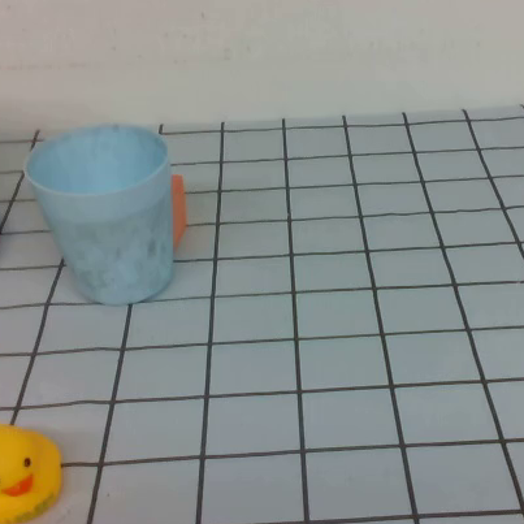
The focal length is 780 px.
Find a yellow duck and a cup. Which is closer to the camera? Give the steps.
Yellow duck: at (8, 471), depth: about 32.0 cm
Cup: at (100, 178), depth: about 46.0 cm
Depths: 32.0 < 46.0
Answer: yellow duck
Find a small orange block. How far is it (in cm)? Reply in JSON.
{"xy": [181, 195], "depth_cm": 48.4}
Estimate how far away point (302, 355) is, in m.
0.415
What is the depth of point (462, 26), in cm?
56.3
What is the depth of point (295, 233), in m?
0.494
